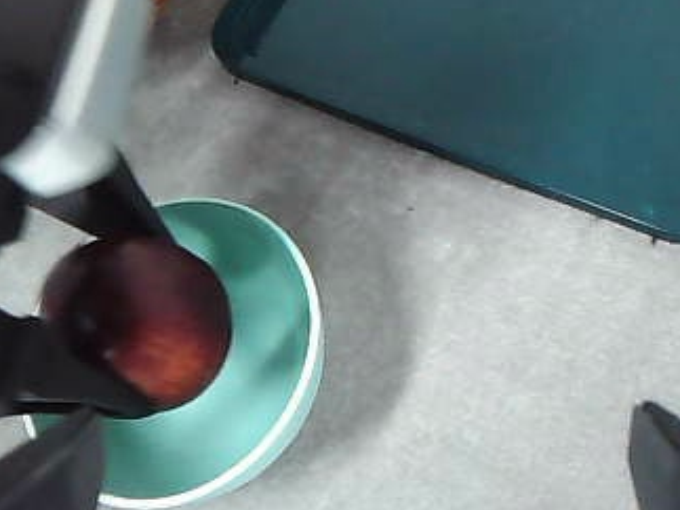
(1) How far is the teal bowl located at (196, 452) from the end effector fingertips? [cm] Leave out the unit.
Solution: 25.5
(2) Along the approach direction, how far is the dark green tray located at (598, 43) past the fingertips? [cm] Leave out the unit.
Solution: 32.0
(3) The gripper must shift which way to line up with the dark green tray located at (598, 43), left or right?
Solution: right
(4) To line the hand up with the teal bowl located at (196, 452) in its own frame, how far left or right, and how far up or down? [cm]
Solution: left 6.5, down 14.5
